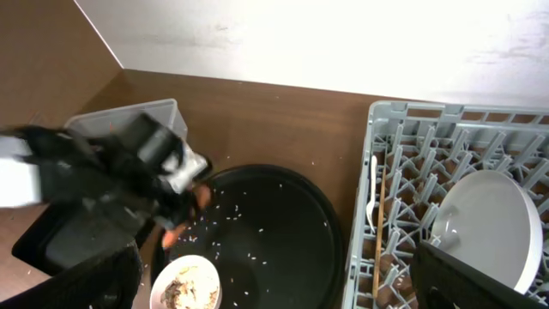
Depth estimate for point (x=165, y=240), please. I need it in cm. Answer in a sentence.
The depth of point (x=165, y=240) is 44.7 cm.

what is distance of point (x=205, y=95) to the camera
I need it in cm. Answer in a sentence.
Relative to the camera, point (x=205, y=95) sits at a depth of 86.4 cm.

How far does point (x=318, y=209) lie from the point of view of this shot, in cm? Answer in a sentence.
Looking through the camera, point (x=318, y=209) is about 54.5 cm away.

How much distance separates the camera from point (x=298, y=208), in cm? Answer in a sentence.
Point (x=298, y=208) is at a depth of 55.7 cm.

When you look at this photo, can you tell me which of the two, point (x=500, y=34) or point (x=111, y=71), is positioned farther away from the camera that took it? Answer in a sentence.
Comparing point (x=111, y=71) and point (x=500, y=34), the more distant object is point (x=111, y=71).

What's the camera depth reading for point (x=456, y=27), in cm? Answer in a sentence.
From where the picture was taken, point (x=456, y=27) is about 53.1 cm away.

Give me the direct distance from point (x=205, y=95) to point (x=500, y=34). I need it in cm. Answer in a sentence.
Point (x=500, y=34) lies at a distance from point (x=205, y=95) of about 72.4 cm.

